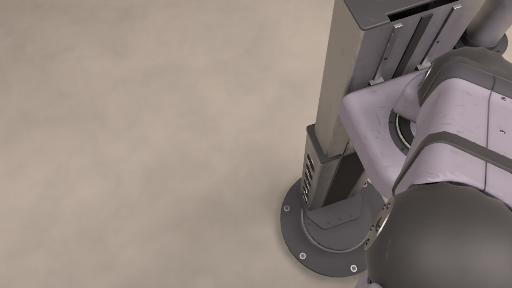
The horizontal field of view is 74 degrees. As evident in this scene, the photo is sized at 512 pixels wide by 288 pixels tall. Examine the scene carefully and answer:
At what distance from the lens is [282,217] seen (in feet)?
5.002

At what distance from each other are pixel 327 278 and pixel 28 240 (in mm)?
1423

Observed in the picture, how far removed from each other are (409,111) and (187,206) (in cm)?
130.5

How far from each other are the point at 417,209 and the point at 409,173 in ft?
0.209

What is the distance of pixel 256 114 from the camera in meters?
1.795

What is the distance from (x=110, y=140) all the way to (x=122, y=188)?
289 mm

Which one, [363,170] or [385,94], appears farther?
[363,170]

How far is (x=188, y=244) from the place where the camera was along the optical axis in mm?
1561

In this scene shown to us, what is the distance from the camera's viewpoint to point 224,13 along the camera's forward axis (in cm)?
209.3

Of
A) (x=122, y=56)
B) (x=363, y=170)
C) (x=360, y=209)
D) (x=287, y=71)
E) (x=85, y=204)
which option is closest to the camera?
(x=363, y=170)

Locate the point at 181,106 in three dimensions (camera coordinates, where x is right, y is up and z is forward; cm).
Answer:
(-40.9, 20.6, 185.7)

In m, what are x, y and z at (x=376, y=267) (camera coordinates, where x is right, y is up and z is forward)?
(0.069, -0.071, 0.195)

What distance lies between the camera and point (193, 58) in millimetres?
1979

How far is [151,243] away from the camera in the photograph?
5.176ft

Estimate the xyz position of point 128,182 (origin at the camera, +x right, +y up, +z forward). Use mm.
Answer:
(-643, -194, 1709)

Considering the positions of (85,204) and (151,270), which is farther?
(85,204)

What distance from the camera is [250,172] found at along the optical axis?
1.671m

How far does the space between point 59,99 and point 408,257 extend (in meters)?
2.170

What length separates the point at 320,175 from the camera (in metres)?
0.972

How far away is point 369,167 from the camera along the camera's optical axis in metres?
0.546

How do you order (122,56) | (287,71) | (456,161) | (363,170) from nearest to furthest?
(456,161) < (363,170) < (287,71) < (122,56)

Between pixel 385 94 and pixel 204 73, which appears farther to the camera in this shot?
pixel 204 73

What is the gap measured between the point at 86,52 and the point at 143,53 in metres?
0.366
